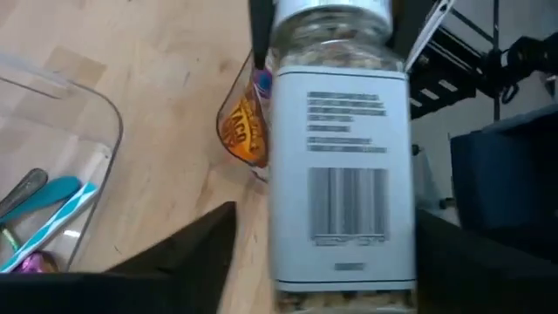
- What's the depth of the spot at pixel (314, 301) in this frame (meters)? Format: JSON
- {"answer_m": 0.077}
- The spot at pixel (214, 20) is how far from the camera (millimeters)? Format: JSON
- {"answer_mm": 372}
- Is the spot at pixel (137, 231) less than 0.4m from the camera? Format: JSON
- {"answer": true}
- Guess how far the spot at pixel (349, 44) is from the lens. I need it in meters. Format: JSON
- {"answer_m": 0.088}
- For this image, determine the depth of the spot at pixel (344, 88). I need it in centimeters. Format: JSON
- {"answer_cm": 8.4}
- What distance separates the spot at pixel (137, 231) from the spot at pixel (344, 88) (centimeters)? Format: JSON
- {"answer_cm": 27.3}
